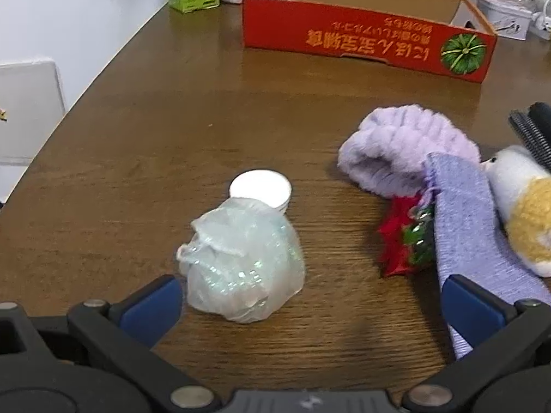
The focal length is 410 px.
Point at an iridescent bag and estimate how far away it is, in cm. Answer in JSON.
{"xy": [241, 265], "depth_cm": 17.9}
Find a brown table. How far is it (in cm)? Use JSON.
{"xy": [184, 120], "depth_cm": 36.4}
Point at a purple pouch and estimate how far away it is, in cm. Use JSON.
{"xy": [473, 229], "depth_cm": 23.5}
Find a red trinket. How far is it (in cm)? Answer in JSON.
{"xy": [405, 237], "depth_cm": 22.2}
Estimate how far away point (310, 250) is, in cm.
25.6
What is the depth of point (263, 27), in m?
0.49
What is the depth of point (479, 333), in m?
0.11
